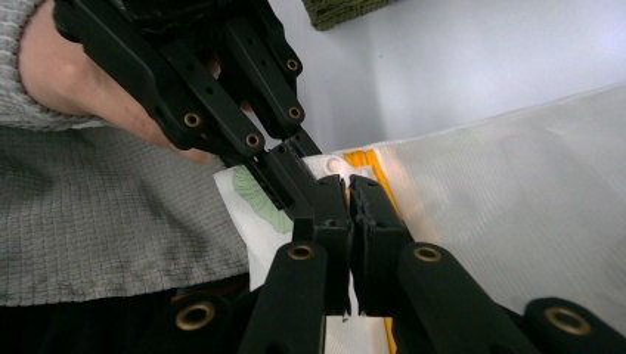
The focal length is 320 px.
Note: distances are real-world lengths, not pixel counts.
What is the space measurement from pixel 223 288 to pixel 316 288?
0.295 metres

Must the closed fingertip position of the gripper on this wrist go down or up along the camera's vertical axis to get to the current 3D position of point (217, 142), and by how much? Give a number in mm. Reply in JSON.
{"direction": "up", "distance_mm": 22}

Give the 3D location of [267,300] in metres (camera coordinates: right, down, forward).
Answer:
(-0.008, 0.022, 0.057)

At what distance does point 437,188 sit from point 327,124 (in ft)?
0.257

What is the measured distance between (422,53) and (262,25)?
0.111 meters

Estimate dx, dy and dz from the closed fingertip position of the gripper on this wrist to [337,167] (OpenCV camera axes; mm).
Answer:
(1, -13, 19)

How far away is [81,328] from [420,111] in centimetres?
30.5

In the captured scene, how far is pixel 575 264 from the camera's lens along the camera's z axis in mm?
152

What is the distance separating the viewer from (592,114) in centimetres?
16.2

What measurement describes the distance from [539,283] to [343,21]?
0.645 feet

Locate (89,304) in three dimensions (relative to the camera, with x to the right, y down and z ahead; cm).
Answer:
(-18.1, 10.3, 25.9)

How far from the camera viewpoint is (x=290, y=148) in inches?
5.41

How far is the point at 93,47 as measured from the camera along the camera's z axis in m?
0.107

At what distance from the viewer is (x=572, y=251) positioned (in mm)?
153

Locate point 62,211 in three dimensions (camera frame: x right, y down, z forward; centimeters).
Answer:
(-22.5, 3.0, 28.7)

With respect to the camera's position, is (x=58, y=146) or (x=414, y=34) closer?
(x=414, y=34)

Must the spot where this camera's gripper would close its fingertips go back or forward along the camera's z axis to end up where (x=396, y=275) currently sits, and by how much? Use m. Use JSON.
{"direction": "back", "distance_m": 0.043}

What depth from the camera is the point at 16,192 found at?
282mm

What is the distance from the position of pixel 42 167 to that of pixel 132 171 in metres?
0.076

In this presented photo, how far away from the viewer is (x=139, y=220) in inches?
12.33

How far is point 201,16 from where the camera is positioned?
0.120 m

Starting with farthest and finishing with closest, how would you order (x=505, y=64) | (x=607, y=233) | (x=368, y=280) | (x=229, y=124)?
1. (x=505, y=64)
2. (x=607, y=233)
3. (x=229, y=124)
4. (x=368, y=280)

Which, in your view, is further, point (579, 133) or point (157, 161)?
point (157, 161)

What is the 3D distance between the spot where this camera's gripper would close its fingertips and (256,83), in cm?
6.2

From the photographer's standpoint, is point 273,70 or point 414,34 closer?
point 273,70

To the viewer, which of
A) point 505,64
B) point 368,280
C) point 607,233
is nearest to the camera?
point 368,280

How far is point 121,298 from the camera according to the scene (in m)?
0.270
